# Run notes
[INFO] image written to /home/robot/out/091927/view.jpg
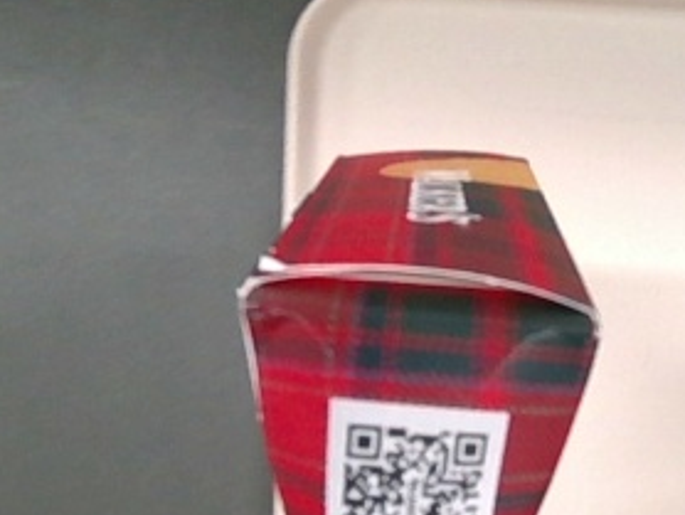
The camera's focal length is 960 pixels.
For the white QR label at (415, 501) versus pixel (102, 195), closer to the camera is the white QR label at (415, 501).
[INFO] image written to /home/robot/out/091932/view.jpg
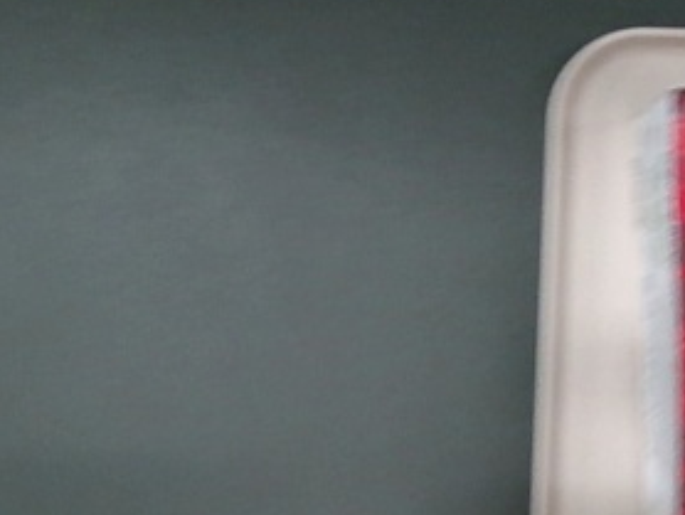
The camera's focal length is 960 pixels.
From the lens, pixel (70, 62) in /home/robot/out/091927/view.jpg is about 15.5 in away.
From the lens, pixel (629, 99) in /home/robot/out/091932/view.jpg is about 14.8 in away.
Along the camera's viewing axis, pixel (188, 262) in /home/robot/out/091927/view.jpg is 15.4 in out.
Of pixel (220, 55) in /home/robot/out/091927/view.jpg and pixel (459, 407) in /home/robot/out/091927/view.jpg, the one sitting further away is pixel (220, 55) in /home/robot/out/091927/view.jpg.
